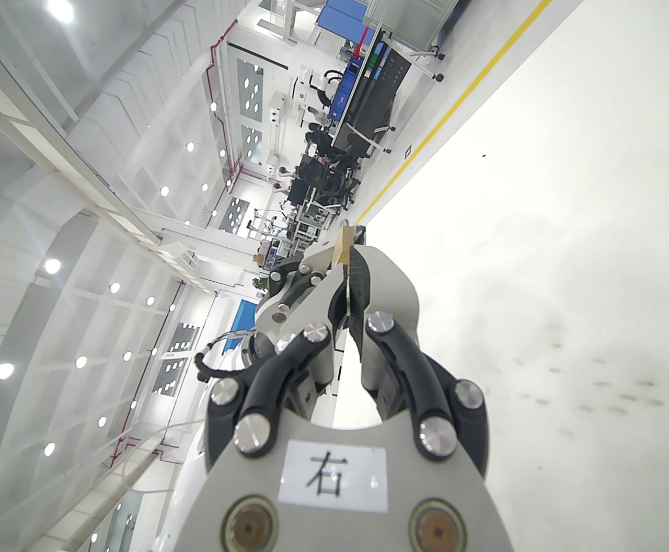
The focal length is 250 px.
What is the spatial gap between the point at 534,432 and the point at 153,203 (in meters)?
5.617

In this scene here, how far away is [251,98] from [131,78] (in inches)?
125.77

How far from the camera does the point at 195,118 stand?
4798 mm

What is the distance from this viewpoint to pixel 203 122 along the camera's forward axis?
5.021 meters

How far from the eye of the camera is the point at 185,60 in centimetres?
372.0

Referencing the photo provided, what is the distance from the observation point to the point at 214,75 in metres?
4.799

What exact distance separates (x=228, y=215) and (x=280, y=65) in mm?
3638

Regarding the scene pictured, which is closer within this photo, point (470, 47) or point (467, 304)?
point (467, 304)

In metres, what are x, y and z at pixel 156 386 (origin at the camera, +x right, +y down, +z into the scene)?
(-4.483, 3.031, 5.755)

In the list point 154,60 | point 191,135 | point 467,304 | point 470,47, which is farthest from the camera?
point 191,135

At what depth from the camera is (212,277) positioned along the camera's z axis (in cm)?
642.1

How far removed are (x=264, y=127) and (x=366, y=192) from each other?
3.917m

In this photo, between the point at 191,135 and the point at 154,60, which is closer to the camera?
the point at 154,60

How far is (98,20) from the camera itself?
2376 mm

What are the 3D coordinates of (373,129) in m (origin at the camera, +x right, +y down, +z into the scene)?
(0.441, -1.708, 3.182)

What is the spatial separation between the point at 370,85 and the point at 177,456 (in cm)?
806.2

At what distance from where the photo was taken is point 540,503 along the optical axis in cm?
15.1

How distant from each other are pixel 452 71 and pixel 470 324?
2680mm

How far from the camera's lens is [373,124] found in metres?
3.130

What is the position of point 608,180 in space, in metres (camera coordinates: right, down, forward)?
(0.196, -0.059, 0.169)

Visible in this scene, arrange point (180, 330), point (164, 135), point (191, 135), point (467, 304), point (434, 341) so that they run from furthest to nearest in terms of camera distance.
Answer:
point (180, 330), point (191, 135), point (164, 135), point (434, 341), point (467, 304)

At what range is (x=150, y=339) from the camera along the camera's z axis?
568.9 cm

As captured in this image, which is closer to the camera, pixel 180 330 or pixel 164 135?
pixel 164 135
